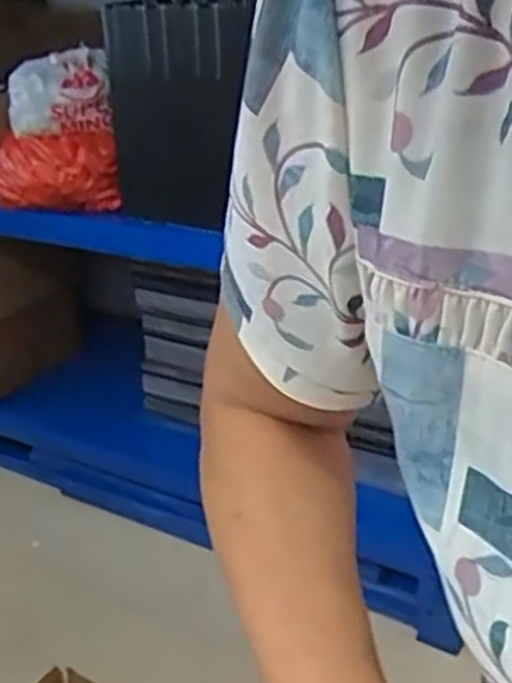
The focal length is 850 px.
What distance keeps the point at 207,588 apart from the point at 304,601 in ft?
4.681

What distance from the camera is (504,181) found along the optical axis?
0.752 feet

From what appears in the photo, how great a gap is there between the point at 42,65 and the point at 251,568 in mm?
1341

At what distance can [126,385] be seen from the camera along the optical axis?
190.4cm

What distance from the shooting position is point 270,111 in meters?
0.299

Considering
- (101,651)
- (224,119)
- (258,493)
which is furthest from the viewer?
(101,651)

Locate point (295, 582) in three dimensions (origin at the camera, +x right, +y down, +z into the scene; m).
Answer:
(0.018, 0.108, 0.382)

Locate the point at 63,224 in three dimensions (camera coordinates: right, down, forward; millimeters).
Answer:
(-366, -222, 1611)

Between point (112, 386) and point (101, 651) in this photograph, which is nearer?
point (101, 651)

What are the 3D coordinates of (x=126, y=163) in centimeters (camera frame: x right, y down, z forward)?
(-22.1, -30.3, 145.1)

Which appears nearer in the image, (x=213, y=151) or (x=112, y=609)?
(x=213, y=151)

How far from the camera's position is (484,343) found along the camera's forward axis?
0.803 feet

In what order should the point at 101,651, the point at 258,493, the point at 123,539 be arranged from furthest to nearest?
the point at 123,539, the point at 101,651, the point at 258,493

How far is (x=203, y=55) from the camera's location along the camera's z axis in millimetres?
1323

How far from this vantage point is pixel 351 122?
27.5 cm

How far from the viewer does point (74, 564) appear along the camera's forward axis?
171.8cm

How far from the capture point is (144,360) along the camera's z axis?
185.0cm

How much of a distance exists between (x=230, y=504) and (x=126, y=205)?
1.136m

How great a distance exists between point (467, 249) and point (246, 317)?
0.144 metres

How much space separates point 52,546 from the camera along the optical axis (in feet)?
5.730

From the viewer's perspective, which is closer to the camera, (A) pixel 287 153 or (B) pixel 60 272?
(A) pixel 287 153

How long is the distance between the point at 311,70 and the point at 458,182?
7.0 cm

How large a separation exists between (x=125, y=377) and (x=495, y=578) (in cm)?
170.6
